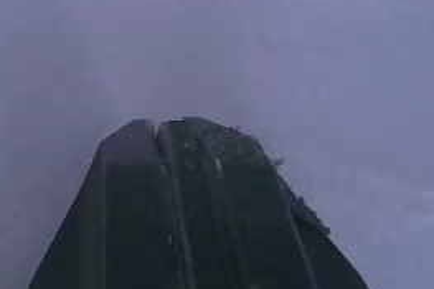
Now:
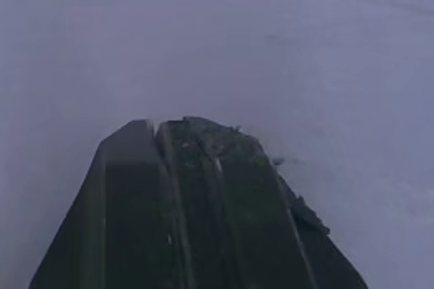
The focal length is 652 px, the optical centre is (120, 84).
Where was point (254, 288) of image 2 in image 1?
on the gripper
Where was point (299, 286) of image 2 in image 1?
on the gripper
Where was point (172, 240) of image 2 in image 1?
on the gripper
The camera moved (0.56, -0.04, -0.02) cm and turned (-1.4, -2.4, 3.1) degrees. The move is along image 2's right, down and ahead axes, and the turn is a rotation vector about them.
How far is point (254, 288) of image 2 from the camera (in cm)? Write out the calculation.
Match in image 1: it moves with the camera, so can't triangulate
Depth ≈ 5.9 cm
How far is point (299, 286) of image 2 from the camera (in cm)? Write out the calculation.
Match in image 1: it moves with the camera, so can't triangulate
Depth ≈ 6.0 cm
